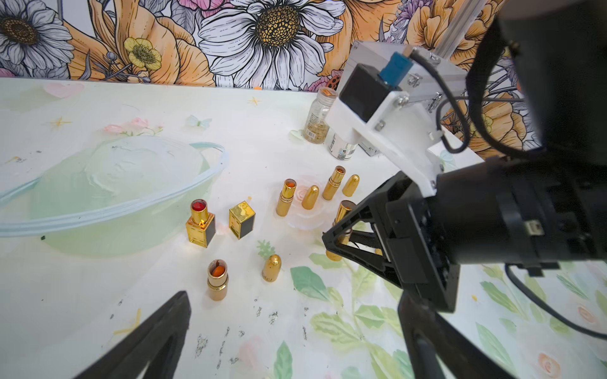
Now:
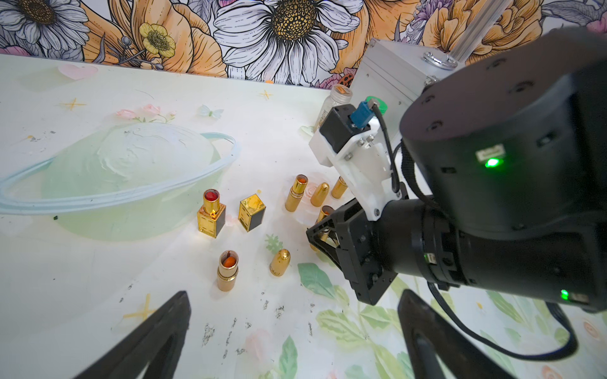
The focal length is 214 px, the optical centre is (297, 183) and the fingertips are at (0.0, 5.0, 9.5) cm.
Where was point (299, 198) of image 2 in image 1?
[289, 202]
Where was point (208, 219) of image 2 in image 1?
[197, 229]
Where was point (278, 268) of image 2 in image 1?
[269, 274]
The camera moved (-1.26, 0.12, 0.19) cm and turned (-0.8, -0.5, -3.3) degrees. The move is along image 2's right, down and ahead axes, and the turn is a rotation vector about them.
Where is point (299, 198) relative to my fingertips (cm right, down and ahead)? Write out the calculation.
Same point in image 1: (289, 202)
Lens distortion: small
Without the rotation = (289, 202) rotated by (0.8, 0.5, 3.3) degrees = (290, 199)
Disparity in x = 290 − 299 = -9 px, too small to triangulate
Depth ≈ 29.2 cm
Right of the camera = (x − centre x) × depth / focal length = (299 − 297) × 29.2 / 214 = 0.3 cm
Down from the camera = (y − centre y) × depth / focal length = (198 − 183) × 29.2 / 214 = 2.0 cm
From the fingertips = (right, down, depth) − fingertips = (0.3, 2.0, 29.2) − (0.0, 5.0, 9.5) = (0.3, -3.0, 19.7) cm
Between the fingers? no
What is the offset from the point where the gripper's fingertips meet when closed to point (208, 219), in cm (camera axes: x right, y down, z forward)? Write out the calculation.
Same point in image 1: (197, 229)
Lens distortion: small
Without the rotation = (197, 229) rotated by (0.8, 0.5, 3.3) degrees = (197, 220)
Disparity in x = 197 − 208 = -11 px
Pixels from centre = 197 − 297 = -100 px
Depth = (focal length × move right − pixels from centre × move ahead) / disparity = (214 × (-1.26) − (-100) × 0.19) / (-11) = (-269.64 − (-19)) / (-11) = -250.64 / (-11) = 22.8 cm
Right of the camera ≈ -9.5 cm
Down from the camera ≈ 3.6 cm
From the fingertips = (right, down, depth) − fingertips = (-9.5, 3.6, 22.8) − (0.0, 5.0, 9.5) = (-9.5, -1.4, 13.3) cm
Between the fingers? no
